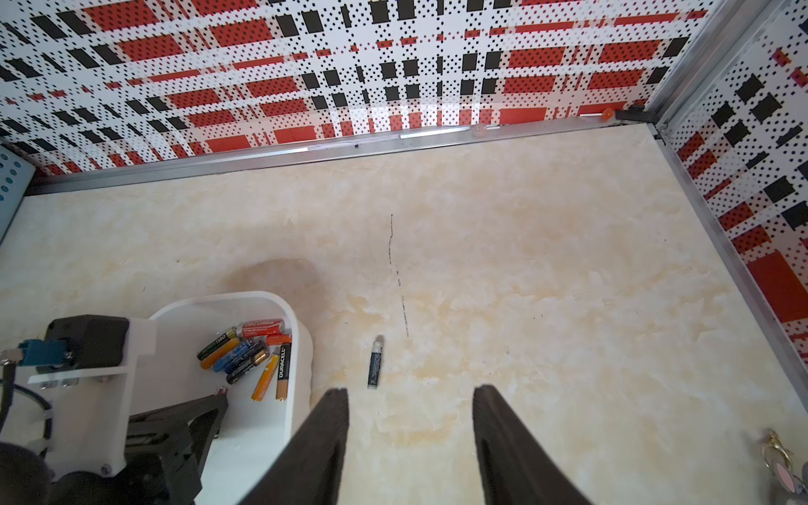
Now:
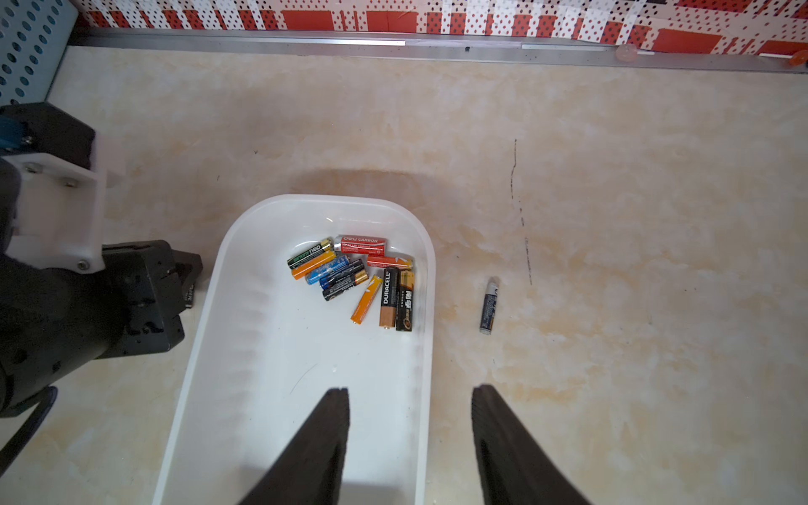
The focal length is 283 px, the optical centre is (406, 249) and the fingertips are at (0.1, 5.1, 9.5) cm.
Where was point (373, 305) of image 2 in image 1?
[272, 380]
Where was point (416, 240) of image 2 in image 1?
[289, 319]
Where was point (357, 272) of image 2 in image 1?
[257, 353]
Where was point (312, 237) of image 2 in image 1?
[217, 329]
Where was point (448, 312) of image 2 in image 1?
[339, 375]
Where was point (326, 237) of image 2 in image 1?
[230, 327]
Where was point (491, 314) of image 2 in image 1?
[378, 370]
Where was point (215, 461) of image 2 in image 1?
out of view
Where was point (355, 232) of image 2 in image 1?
[254, 318]
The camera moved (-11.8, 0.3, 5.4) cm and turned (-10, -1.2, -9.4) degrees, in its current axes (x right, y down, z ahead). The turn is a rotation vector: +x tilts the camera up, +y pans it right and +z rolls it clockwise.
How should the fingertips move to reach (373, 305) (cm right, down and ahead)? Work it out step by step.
In image 1: (272, 380)
Lens distortion: small
Corrected for the turn = (272, 380) rotated by (10, 1.2, 9.4) degrees = (272, 302)
Disparity in x = 272 − 373 = -101 px
Pixels from centre = 272 − 406 = -134 px
Depth = (focal length × move right − pixels from centre × move ahead) / disparity = (283 × (-11.8) − (-134) × 5.4) / (-101) = (-3339.4 − (-723.6)) / (-101) = -2615.8 / (-101) = 25.9 cm
Right of the camera ≈ -3.0 cm
Down from the camera ≈ 4.8 cm
From the fingertips = (right, down, depth) − fingertips = (-3.0, 4.8, 25.9) − (0.1, 5.1, 9.5) = (-3.1, -0.3, 16.4) cm
If I closed now, would that point be between the fingertips? no
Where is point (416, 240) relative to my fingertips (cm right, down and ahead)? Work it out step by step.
In image 1: (289, 319)
Lens distortion: small
Corrected for the turn = (289, 319) rotated by (10, 1.2, 9.4) degrees = (293, 249)
Disparity in x = 293 − 416 = -123 px
Pixels from centre = 293 − 406 = -113 px
Depth = (focal length × move right − pixels from centre × move ahead) / disparity = (283 × (-11.8) − (-113) × 5.4) / (-123) = (-3339.4 − (-610.2)) / (-123) = -2729.2 / (-123) = 22.2 cm
Right of the camera = (x − centre x) × depth / focal length = (416 − 406) × 22.2 / 283 = 0.8 cm
Down from the camera = (y − centre y) × depth / focal length = (240 − 249) × 22.2 / 283 = -0.7 cm
From the fingertips = (right, down, depth) − fingertips = (0.8, -0.7, 22.2) − (0.1, 5.1, 9.5) = (0.7, -5.8, 12.7) cm
If I closed now, would that point be between the fingertips? no
